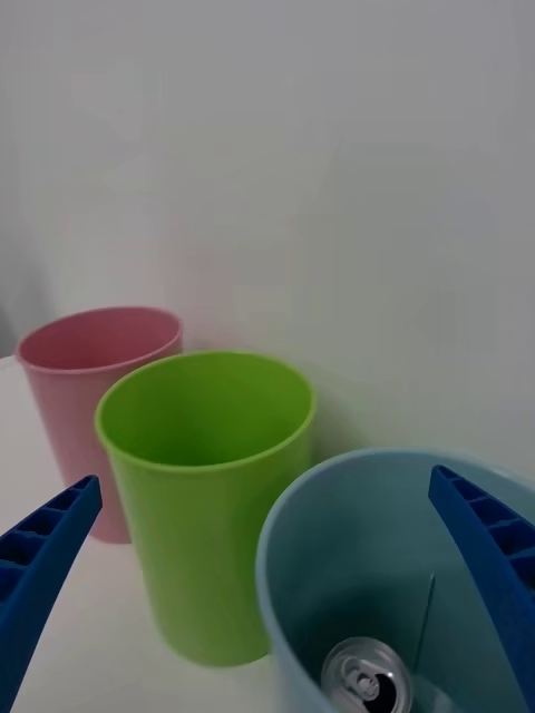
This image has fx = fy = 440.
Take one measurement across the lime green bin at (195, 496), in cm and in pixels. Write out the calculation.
Physical size ~ 26.3 cm
Edge pixels: (185, 655), (210, 352)
Size in the image = sqrt((210 - 185)**2 + (655 - 352)**2) = 304 px
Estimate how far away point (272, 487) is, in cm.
29.1
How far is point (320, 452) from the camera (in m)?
0.458
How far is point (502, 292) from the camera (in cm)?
27.6
